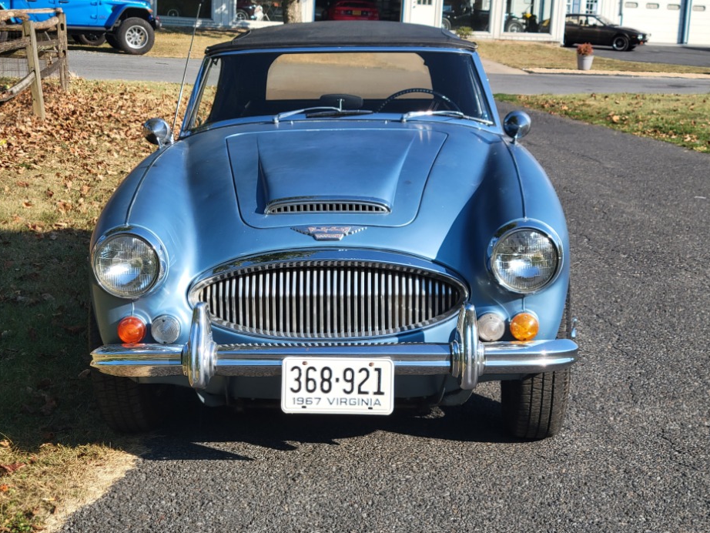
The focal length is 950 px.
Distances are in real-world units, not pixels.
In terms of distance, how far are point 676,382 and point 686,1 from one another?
4304 centimetres

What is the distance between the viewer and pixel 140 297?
3264mm

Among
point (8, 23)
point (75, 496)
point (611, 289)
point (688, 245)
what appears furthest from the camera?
point (8, 23)

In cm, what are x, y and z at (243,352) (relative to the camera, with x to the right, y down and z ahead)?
(-36, 28, 309)

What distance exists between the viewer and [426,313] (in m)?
3.24

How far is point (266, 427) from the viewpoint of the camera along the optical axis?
3.86 metres

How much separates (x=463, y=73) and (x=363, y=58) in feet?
1.77

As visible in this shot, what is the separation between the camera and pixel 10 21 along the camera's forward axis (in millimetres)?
19362

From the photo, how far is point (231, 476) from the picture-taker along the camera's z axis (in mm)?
3416

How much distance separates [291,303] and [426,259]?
19.2 inches

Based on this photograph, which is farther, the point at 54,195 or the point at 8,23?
the point at 8,23

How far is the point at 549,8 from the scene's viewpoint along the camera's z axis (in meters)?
33.5

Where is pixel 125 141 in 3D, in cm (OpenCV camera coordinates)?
(-258, -141, 1066)

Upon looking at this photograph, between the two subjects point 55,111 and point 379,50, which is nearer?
point 379,50

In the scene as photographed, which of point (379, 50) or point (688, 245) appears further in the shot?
point (688, 245)

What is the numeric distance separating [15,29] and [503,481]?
9929mm

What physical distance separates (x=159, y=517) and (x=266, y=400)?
1.89 ft

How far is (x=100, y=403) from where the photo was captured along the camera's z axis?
3599mm

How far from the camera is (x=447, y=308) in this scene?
3.26 m

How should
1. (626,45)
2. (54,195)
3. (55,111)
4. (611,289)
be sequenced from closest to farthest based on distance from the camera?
(611,289)
(54,195)
(55,111)
(626,45)

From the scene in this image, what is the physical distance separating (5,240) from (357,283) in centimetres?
415

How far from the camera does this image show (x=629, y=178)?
9.48 meters

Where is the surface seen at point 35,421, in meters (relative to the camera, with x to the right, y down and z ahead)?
(-1.30, 0.63, 3.86)
